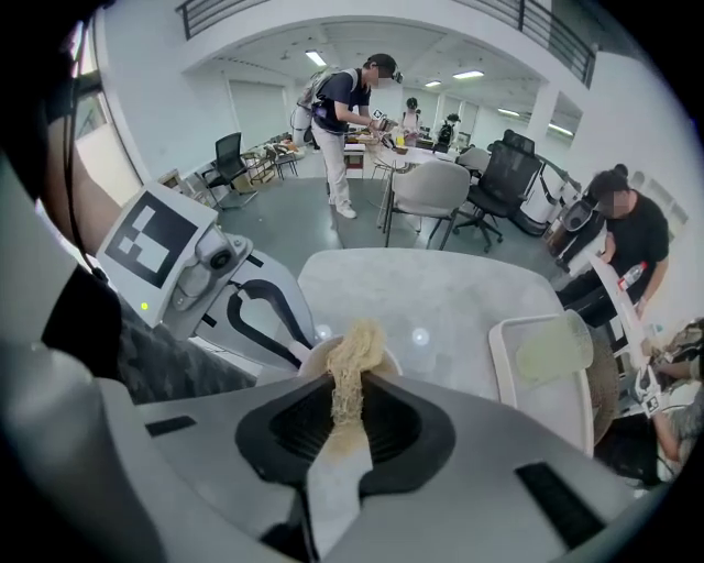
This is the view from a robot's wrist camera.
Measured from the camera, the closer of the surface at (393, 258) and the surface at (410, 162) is the surface at (393, 258).
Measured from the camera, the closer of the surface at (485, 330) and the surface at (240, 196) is the surface at (485, 330).
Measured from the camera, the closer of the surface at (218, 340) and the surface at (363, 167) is the surface at (218, 340).
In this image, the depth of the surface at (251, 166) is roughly 243.5 centimetres.
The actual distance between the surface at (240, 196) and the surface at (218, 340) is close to 303.1 centimetres.
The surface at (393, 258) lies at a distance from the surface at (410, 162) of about 116.6 centimetres.
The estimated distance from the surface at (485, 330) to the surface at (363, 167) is 274.0 centimetres.
